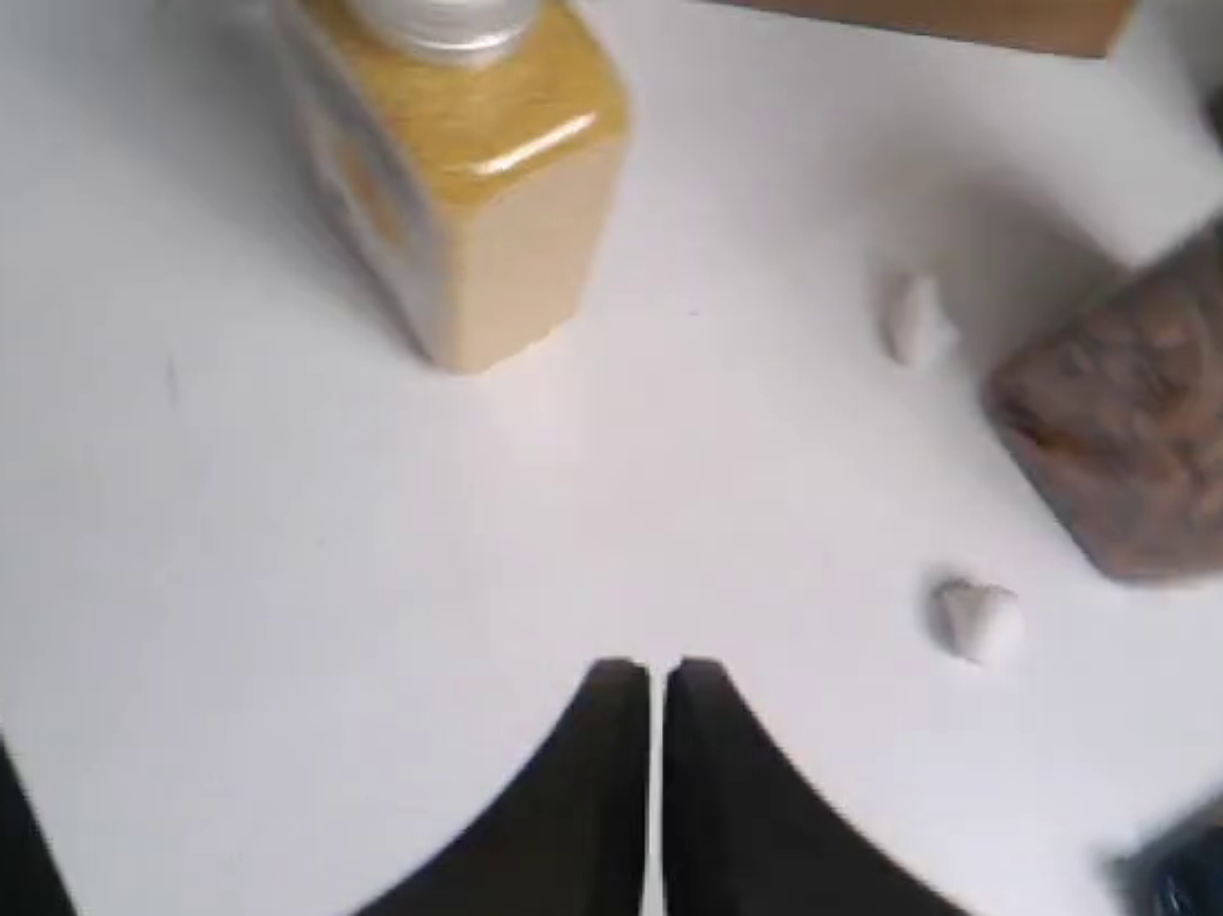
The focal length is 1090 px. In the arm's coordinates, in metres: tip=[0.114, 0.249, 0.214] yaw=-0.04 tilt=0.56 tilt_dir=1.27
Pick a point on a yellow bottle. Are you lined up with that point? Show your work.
Yellow bottle: at (456, 178)
Spot straight below the gripper: (513, 723)
Error right in the picture ≈ -0.025 m
Error up in the picture ≈ 0.122 m
Picture right, in the arm's axes = (cos(yaw), sin(yaw)) = (cos(-0.04), sin(-0.04)) = (0.999, -0.040)
Picture up, in the arm's axes = (-sin(yaw), cos(yaw)) = (0.040, 0.999)
Move = error right · picture right + error up · picture up = -0.025 · (0.999, -0.040) + 0.122 · (0.040, 0.999) = (-0.020, 0.123) m
Target = tip + move = (0.114, 0.249) + (-0.020, 0.123) = (0.094, 0.372) m
Distance to move = √((-0.020)² + 0.123²) = 0.125 m
Lined up (within 0.02 m)? 0.125 ≥ 0.02, so no
